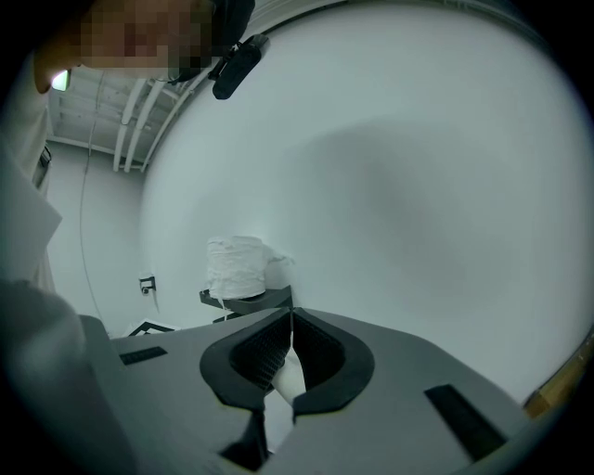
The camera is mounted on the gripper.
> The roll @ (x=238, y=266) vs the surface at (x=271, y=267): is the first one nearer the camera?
yes
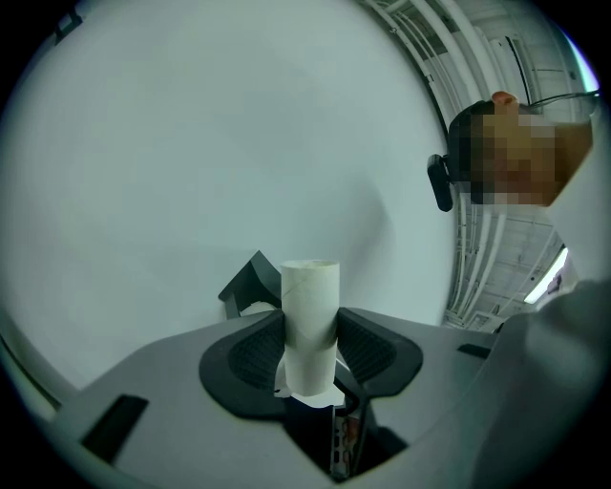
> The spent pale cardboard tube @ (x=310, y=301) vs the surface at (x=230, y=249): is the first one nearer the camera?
yes
